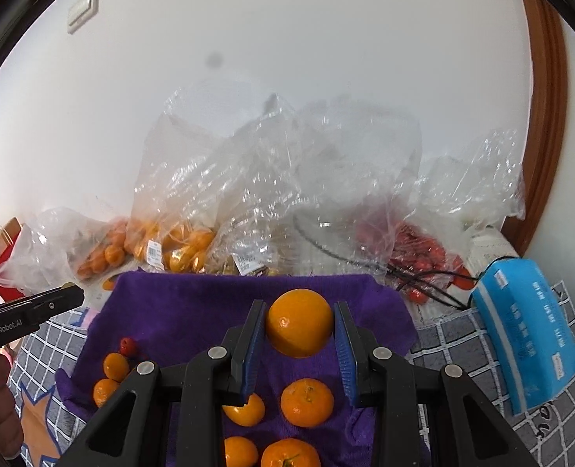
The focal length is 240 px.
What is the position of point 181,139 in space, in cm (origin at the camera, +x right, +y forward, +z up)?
(-12.5, 24.9, 11.1)

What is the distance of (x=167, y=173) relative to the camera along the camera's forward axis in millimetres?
292

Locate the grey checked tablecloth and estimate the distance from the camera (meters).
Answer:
(491, 352), 0.148 meters

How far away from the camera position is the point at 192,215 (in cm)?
31.8

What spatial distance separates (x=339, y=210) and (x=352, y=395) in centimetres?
16.6

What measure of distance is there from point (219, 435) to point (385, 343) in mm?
171

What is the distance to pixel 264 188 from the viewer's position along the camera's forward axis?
0.250m

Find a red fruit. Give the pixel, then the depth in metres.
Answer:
(128, 345), 0.206 metres

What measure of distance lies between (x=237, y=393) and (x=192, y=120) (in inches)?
13.79

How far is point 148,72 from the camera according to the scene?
0.258 meters

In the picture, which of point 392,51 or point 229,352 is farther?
point 392,51

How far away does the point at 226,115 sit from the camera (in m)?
0.302

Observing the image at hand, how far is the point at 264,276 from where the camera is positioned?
0.251 m

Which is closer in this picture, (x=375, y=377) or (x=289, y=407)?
(x=375, y=377)

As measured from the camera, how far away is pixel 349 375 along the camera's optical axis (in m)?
0.069

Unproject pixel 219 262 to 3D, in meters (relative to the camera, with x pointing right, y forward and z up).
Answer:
(-0.083, 0.286, -0.035)

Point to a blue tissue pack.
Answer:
(530, 329)

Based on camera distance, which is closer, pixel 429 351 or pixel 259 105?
pixel 429 351

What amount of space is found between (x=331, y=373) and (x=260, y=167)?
21.4 centimetres

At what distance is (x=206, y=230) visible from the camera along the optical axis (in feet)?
1.089
